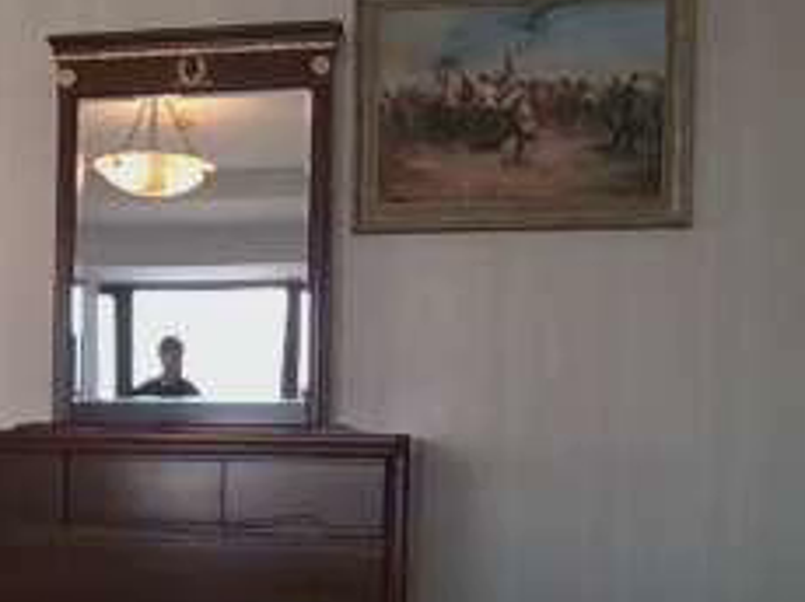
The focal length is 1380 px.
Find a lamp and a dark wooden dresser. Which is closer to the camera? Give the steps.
Lamp: pixel (141, 166), depth ~ 343.1 cm
Dark wooden dresser: pixel (229, 540), depth ~ 296.8 cm
Depths: 296.8 < 343.1
Closer: dark wooden dresser
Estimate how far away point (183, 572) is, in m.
2.99
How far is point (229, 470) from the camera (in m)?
2.96
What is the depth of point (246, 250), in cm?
338.7
